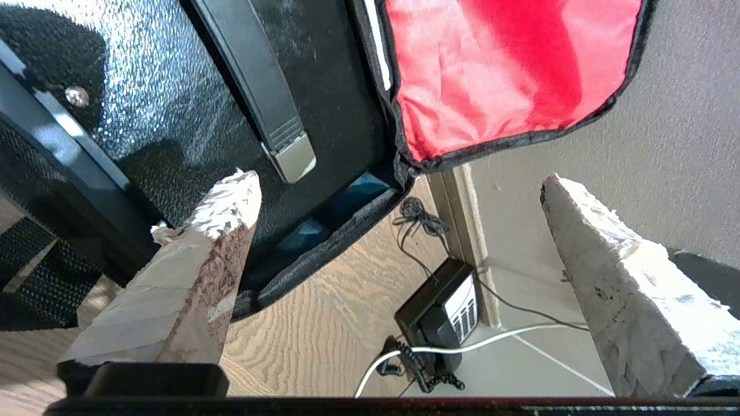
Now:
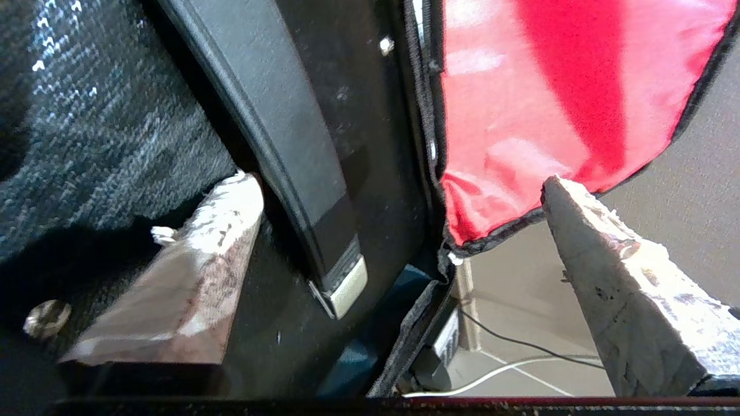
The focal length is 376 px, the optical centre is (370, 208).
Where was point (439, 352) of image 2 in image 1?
[452, 317]
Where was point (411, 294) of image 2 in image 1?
[368, 196]
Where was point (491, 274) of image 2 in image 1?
[501, 237]
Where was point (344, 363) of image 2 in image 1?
[300, 233]
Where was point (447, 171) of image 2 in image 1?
[403, 93]
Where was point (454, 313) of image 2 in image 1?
[469, 279]
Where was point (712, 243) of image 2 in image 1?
[689, 194]
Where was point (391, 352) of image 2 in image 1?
[340, 228]
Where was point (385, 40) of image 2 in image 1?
out of view
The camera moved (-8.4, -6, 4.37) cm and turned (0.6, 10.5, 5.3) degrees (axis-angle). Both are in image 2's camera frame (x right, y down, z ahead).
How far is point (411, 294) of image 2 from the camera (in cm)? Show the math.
Same point in image 1: (368, 196)
Lens distortion: small
With the camera's turn undone = (368, 196) rotated by (-0.6, -10.5, -5.3) degrees = (297, 203)
Disparity in x = 297 - 411 = -114 px
Pixels from centre = 297 - 370 = -73 px
Depth = (focal length * move right - pixels from centre * move ahead) / disparity = (376 * (-8.4) - (-73) * 4.37) / (-114) = (-3158.4 - (-319.01)) / (-114) = -2839.39 / (-114) = 24.9 cm
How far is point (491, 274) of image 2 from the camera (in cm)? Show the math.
Same point in image 1: (501, 237)
Lens distortion: small
With the camera's turn undone = (501, 237) rotated by (-0.6, -10.5, -5.3) degrees = (430, 231)
Disparity in x = 430 - 491 = -61 px
Pixels from centre = 430 - 370 = 60 px
Depth = (focal length * move right - pixels from centre * move ahead) / disparity = (376 * (-8.4) - 60 * 4.37) / (-61) = (-3158.4 - 262.2) / (-61) = -3420.6 / (-61) = 56.1 cm
